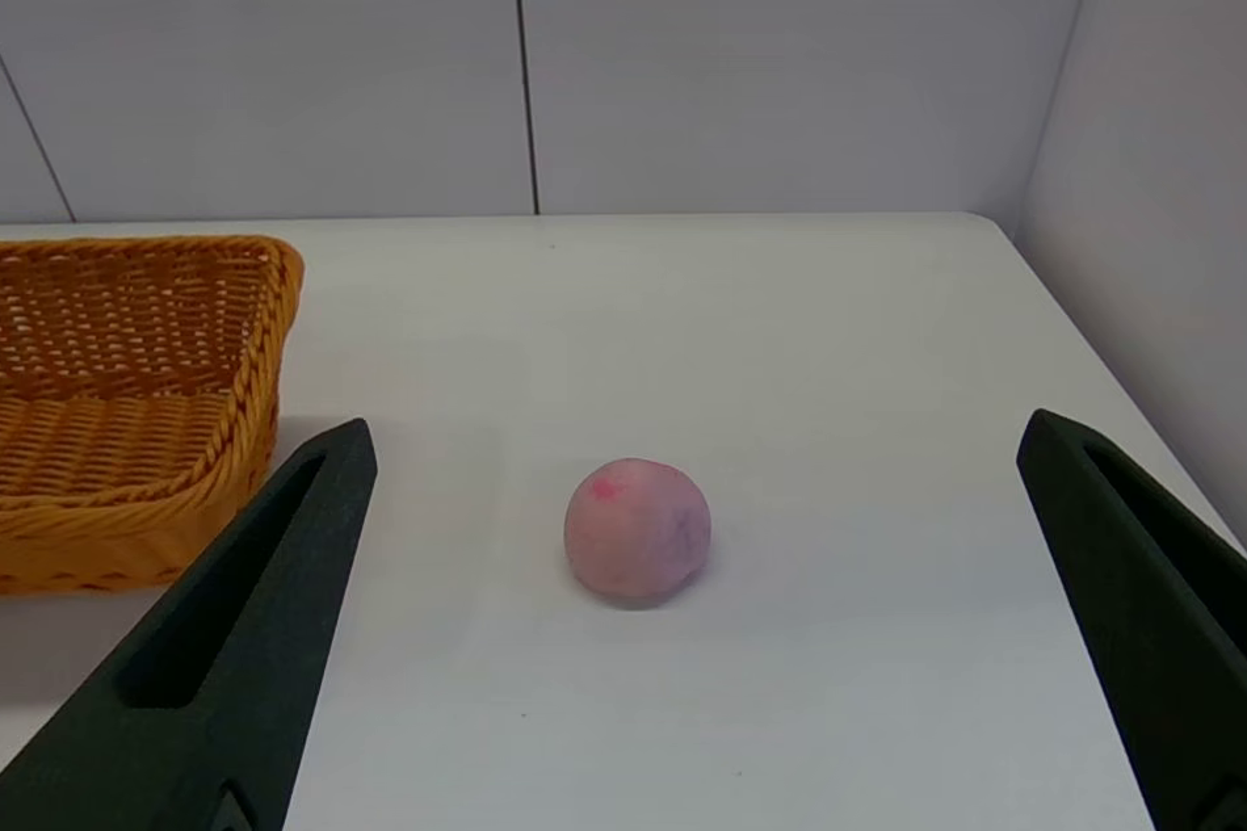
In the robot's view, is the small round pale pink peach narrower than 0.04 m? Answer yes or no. No.
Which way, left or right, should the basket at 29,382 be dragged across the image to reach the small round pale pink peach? Right.
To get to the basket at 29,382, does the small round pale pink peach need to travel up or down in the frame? Up.
